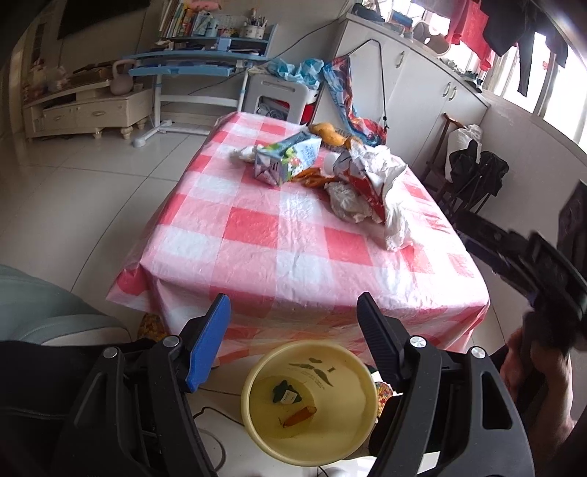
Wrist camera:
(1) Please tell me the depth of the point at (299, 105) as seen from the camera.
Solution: The range from the camera to the point at (299, 105) is 107.7 cm.
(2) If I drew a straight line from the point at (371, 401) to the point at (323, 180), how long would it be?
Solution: The distance from the point at (371, 401) to the point at (323, 180) is 36.9 cm.
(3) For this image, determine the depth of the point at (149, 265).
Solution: Looking through the camera, the point at (149, 265) is about 17.0 cm away.
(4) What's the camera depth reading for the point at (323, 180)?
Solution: The point at (323, 180) appears at a camera distance of 33.4 cm.
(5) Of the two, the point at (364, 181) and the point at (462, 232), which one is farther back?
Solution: Comparing how far the point at (364, 181) and the point at (462, 232) are from the camera, the farther is the point at (364, 181).
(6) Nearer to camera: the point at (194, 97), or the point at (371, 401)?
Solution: For the point at (194, 97) versus the point at (371, 401), closer to the camera is the point at (371, 401).
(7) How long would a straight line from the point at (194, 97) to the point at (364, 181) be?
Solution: Taking depth into account, the point at (194, 97) and the point at (364, 181) are 134.9 cm apart.
